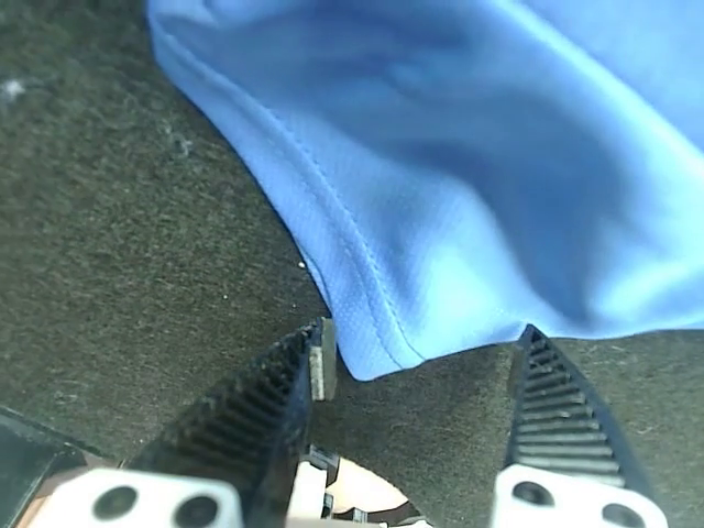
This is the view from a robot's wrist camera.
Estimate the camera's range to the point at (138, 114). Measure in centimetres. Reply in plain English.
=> Its depth is about 10.8 cm.
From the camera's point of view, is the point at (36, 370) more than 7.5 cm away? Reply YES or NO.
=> YES.
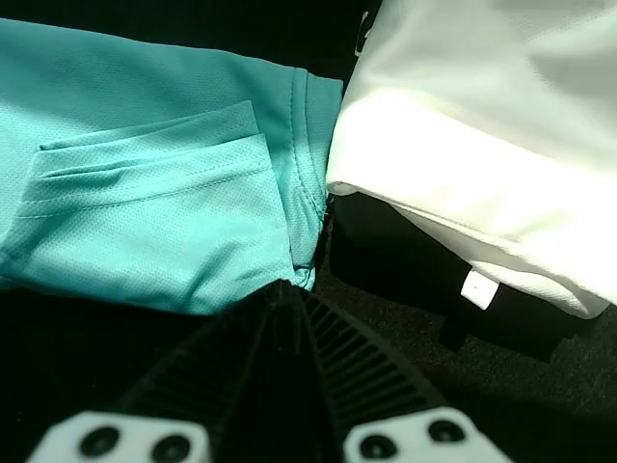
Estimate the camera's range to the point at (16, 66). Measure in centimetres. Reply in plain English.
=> Its depth is about 21.4 cm.
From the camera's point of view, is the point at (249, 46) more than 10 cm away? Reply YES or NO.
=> YES.
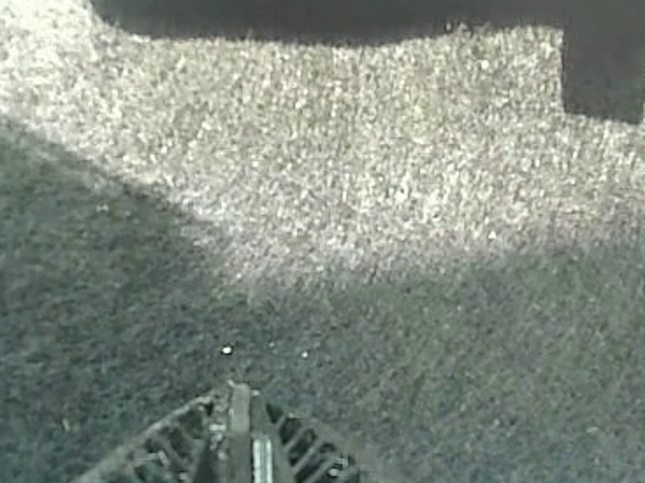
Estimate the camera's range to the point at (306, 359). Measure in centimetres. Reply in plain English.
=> Its depth is about 12.3 cm.
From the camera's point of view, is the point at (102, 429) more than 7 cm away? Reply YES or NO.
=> YES.
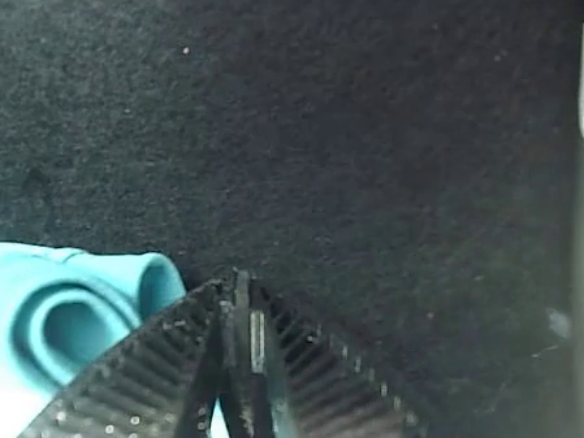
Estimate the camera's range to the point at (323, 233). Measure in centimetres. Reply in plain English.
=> Its depth is about 14.5 cm.
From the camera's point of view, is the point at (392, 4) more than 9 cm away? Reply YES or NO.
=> YES.
